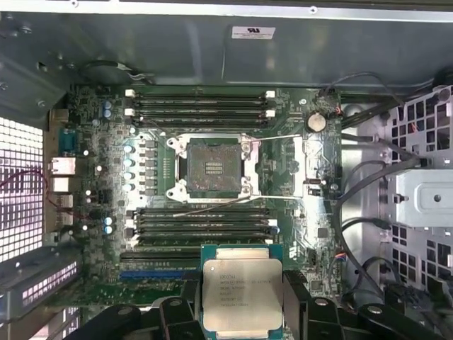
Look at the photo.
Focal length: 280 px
The small flat square cpu at 241,293 or the square black-framed socket at 213,169, which one's closer?
The small flat square cpu.
Tell me the distance from the camera to the green motherboard at 100,213.
About 30.3 centimeters.
Wider than 3 centimeters? I mean the square black-framed socket at 213,169. Reply YES or NO.
YES.
